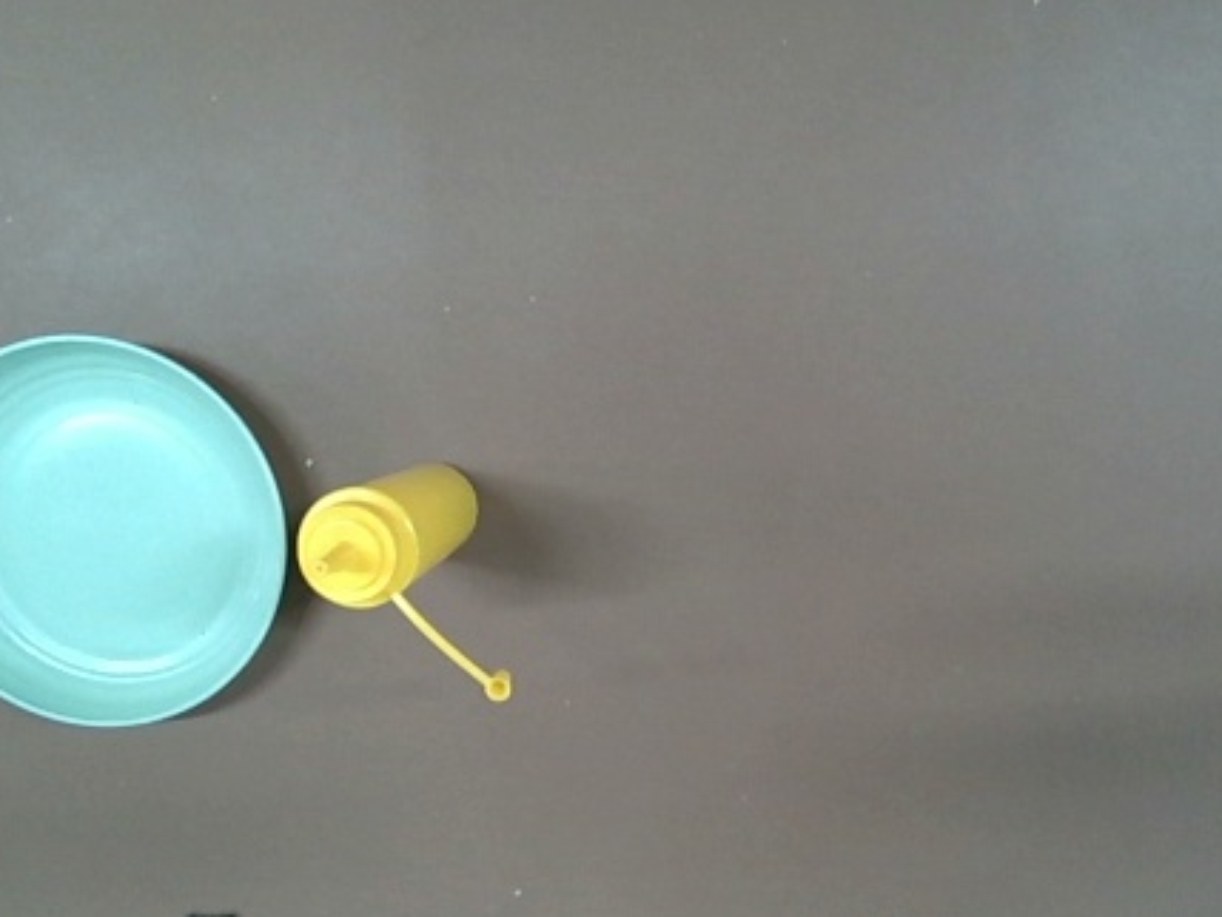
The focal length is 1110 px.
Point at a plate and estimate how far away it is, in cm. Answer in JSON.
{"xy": [86, 499], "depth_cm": 56.4}
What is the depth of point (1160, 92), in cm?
52.2
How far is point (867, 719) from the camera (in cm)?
57.7
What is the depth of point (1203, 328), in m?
0.540
